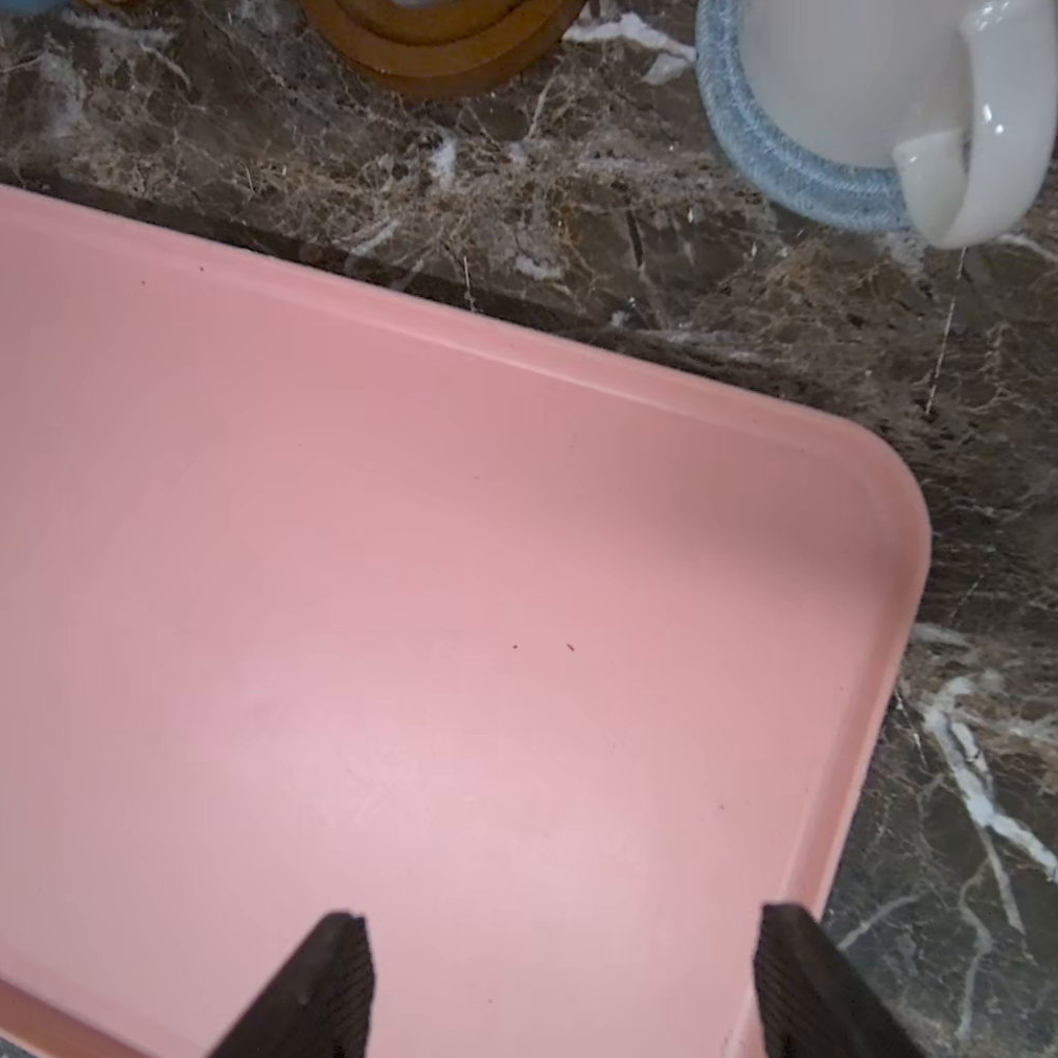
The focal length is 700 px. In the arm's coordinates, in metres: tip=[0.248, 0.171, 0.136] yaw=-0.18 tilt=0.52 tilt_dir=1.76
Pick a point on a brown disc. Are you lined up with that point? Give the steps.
Brown disc: pixel (430, 70)
Going straight down, the gripper lands at: (639, 727)
Error right in the picture ~ -0.065 m
Error up in the picture ~ 0.194 m
Picture right, in the arm's axes = (cos(yaw), sin(yaw)) = (cos(-0.18), sin(-0.18)) = (0.984, -0.179)
Picture up, in the arm's axes = (-sin(yaw), cos(yaw)) = (0.179, 0.984)
Move = error right * picture right + error up * picture up = -0.065 * (0.984, -0.179) + 0.194 * (0.179, 0.984) = (-0.029, 0.203) m
Target = tip + move = (0.248, 0.171) + (-0.029, 0.203) = (0.219, 0.374) m
Distance to move = sqrt((-0.029)**2 + 0.203**2) = 0.205 m
Lined up (within 0.02 m)? 0.205 >= 0.02, so no
